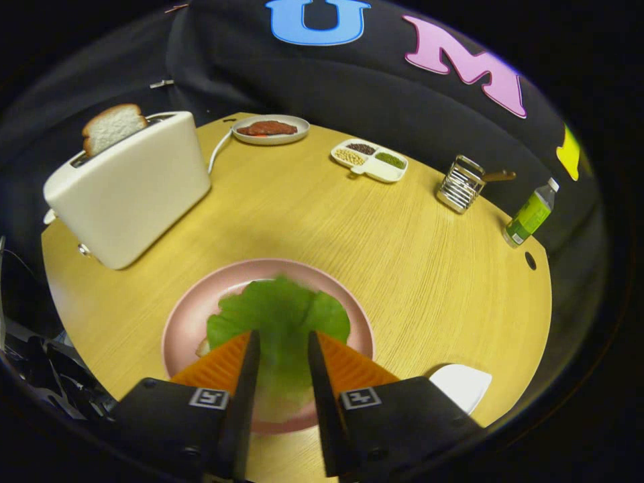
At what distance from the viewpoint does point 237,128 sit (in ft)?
1.569

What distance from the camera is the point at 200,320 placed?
0.185 meters

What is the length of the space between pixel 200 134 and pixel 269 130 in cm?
21.9

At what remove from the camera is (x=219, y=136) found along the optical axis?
485 millimetres

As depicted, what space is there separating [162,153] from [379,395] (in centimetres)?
31.0

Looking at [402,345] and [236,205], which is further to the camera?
[236,205]

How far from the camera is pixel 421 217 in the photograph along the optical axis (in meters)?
0.351

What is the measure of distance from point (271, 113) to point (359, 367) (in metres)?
0.807

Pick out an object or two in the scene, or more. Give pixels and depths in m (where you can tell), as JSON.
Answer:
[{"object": "pink plate", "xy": [187, 322], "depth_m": 0.176}, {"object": "stiffer bread", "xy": [113, 126]}]

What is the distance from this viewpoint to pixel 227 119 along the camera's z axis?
578 mm

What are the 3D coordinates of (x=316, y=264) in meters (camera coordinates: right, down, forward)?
(-0.006, 0.032, 0.261)

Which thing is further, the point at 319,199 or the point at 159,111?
the point at 159,111

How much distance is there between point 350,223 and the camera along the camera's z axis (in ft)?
1.034

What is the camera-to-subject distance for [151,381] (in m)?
0.050

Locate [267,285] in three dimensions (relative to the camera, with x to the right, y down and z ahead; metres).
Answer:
(-0.048, 0.046, 0.190)

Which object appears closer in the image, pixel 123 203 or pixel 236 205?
pixel 123 203

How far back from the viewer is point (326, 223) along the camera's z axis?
30.8 centimetres

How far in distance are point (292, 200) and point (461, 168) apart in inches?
12.85
